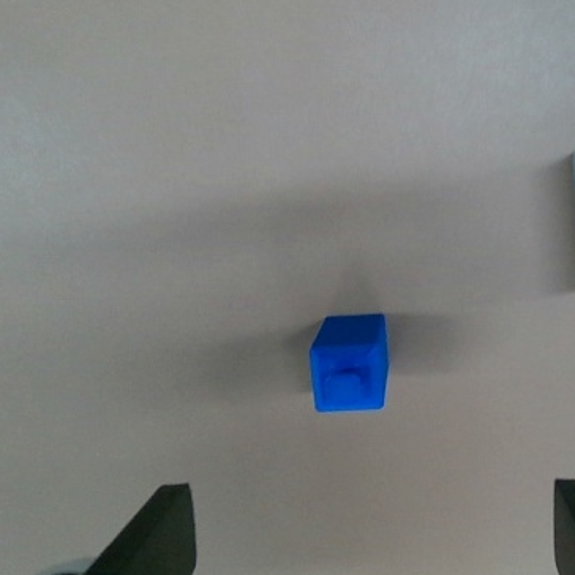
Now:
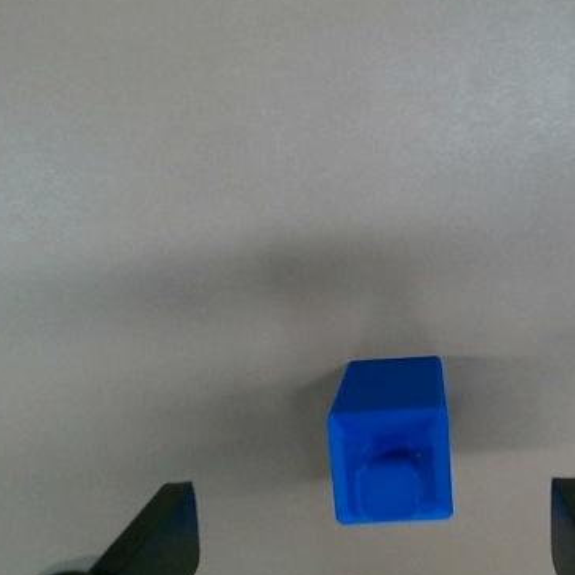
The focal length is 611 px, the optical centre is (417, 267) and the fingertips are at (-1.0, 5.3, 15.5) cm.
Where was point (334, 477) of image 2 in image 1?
[313, 384]
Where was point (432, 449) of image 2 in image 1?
[369, 367]
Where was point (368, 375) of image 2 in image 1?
[337, 325]
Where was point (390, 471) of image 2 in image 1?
[345, 379]
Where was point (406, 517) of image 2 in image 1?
[355, 407]
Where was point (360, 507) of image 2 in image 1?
[328, 401]
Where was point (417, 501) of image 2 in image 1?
[360, 398]
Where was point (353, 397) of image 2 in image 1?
[326, 338]
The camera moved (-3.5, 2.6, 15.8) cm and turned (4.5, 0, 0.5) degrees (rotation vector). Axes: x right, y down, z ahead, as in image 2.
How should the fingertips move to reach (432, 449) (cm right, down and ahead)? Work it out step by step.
Same point in image 1: (369, 367)
Lens distortion: small
Corrected for the turn = (369, 367) rotated by (-4.5, 0, -0.5) degrees = (369, 417)
Shift in x = 369 − 432 = -63 px
Pixels from centre = 369 − 417 = -48 px
Depth = (focal length × move right − pixels from centre × move ahead) ÷ shift = (611 × (-3.5) − (-48) × 15.8) ÷ (-63) = (-2138.5 − (-758.4)) ÷ (-63) = -1380.1 ÷ (-63) = 21.9 cm
Right of the camera = (x − centre x) × depth ÷ focal length = (432 − 417) × 21.9 ÷ 611 = 0.5 cm
Down from the camera = (y − centre y) × depth ÷ focal length = (449 − 267) × 21.9 ÷ 611 = 6.5 cm
From the fingertips = (right, down, depth) − fingertips = (0.5, 6.5, 21.9) − (-1.0, 5.3, 15.5) = (1.5, 1.2, 6.4) cm
Would closing now pinch that exact spot? no
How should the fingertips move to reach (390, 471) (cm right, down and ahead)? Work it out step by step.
Same point in image 1: (345, 379)
Lens distortion: small
Corrected for the turn = (345, 379) rotated by (-4.5, 0, -0.5) degrees = (345, 430)
Shift in x = 345 − 390 = -45 px
Pixels from centre = 345 − 417 = -72 px
Depth = (focal length × move right − pixels from centre × move ahead) ÷ shift = (611 × (-3.5) − (-72) × 15.8) ÷ (-45) = (-2138.5 − (-1137.6)) ÷ (-45) = -1000.9 ÷ (-45) = 22.2 cm
Right of the camera = (x − centre x) × depth ÷ focal length = (390 − 417) × 22.2 ÷ 611 = -1.0 cm
Down from the camera = (y − centre y) × depth ÷ focal length = (471 − 267) × 22.2 ÷ 611 = 7.4 cm
From the fingertips = (right, down, depth) − fingertips = (-1.0, 7.4, 22.2) − (-1.0, 5.3, 15.5) = (0.0, 2.1, 6.7) cm
Would closing now pinch that exact spot? no
